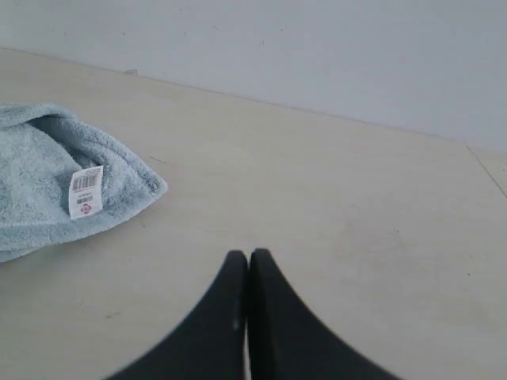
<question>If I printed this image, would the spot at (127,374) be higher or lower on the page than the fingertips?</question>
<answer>Lower</answer>
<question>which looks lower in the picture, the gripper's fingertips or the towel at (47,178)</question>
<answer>The gripper's fingertips</answer>
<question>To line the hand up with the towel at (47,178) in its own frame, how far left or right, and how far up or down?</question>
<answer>Left 20.3 cm, down 7.3 cm</answer>
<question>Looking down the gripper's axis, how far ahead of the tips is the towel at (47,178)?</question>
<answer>27.2 cm</answer>
